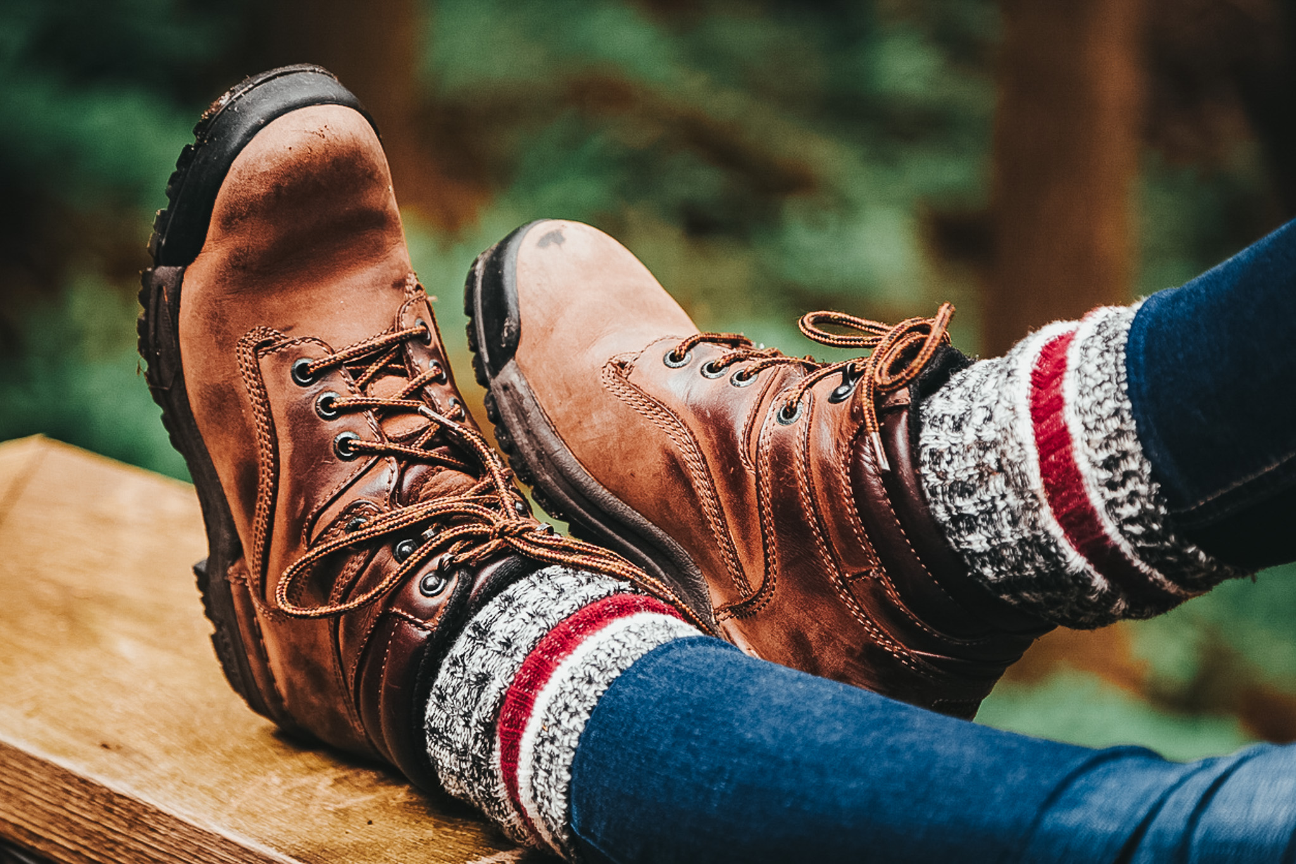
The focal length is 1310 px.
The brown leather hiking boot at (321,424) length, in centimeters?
28
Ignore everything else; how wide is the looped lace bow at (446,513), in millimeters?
83
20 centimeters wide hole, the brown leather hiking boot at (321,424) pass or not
Yes
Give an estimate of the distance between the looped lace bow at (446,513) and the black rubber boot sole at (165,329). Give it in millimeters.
154
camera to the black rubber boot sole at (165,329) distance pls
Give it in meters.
0.53
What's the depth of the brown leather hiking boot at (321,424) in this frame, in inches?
20
